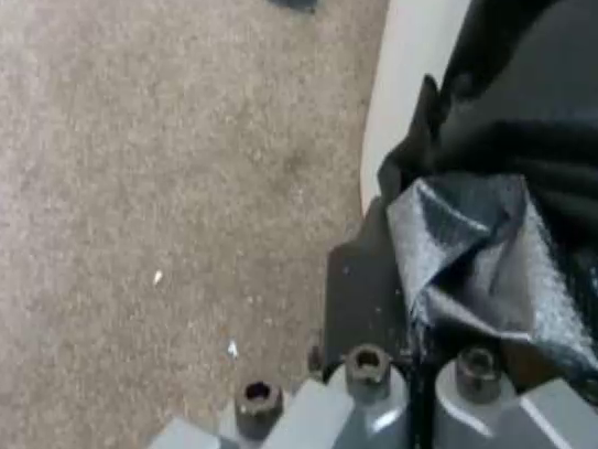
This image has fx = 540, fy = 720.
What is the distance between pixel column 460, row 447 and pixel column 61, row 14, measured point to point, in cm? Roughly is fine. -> 35
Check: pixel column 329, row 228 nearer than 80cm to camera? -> Yes
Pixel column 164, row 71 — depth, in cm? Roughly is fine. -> 36
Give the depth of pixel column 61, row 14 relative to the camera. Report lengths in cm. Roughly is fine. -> 37
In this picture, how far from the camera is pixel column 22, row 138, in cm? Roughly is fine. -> 34
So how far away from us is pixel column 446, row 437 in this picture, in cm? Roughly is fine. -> 10
